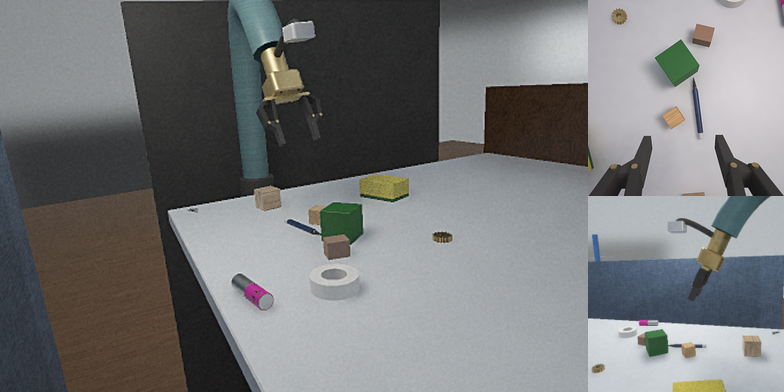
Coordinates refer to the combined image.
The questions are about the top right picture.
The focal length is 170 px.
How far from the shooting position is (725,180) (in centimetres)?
12.3

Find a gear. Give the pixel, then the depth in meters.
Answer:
(617, 14), 0.311 meters

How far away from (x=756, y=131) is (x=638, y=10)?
1.040ft

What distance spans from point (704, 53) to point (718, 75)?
48mm

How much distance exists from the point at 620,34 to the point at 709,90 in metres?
0.202

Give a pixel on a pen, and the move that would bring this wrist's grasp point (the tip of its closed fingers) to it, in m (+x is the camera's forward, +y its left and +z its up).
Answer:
(697, 111), offset (0.139, -0.023, 0.019)

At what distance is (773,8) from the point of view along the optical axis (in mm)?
314

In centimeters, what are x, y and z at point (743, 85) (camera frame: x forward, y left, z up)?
(30.9, -10.4, 2.4)

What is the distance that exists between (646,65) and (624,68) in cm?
4.5

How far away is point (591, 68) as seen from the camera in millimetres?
313

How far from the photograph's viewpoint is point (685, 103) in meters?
0.309

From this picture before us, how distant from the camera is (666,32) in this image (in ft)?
1.031

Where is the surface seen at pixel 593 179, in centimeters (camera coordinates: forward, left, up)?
(30.4, 17.6, -15.4)

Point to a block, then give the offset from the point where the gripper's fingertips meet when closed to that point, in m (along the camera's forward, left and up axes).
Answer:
(703, 35), offset (0.129, -0.033, 0.151)

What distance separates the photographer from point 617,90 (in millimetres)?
311

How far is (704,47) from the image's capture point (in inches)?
12.30

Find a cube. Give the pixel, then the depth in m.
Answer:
[673, 117], 0.280 m

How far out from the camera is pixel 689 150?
1.000 ft
